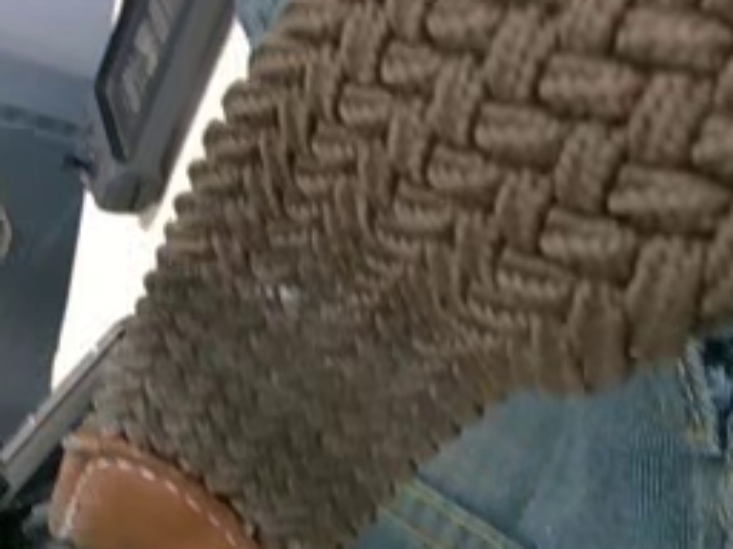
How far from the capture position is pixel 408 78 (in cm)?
7.2

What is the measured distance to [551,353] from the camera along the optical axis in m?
0.076

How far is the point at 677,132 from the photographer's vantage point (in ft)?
0.211

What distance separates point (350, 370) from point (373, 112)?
27 millimetres

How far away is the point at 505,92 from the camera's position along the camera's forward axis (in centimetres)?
6.8

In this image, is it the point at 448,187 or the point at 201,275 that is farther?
the point at 201,275

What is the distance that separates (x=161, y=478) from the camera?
0.383 feet

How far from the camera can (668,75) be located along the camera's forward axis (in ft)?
0.210

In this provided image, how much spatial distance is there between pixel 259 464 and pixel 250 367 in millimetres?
14

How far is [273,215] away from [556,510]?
0.148 metres

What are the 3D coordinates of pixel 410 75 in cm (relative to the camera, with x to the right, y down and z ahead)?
(0.3, -1.3, 7.2)

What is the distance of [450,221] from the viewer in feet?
0.244

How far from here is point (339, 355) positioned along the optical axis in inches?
3.63

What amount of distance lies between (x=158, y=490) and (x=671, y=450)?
0.297 feet

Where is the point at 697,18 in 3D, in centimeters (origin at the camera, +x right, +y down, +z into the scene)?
(1.9, -1.5, 6.4)

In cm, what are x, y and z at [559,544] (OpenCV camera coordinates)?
(3.5, 4.9, 21.5)

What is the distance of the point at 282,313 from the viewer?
0.092 meters

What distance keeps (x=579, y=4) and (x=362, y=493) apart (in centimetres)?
5.7
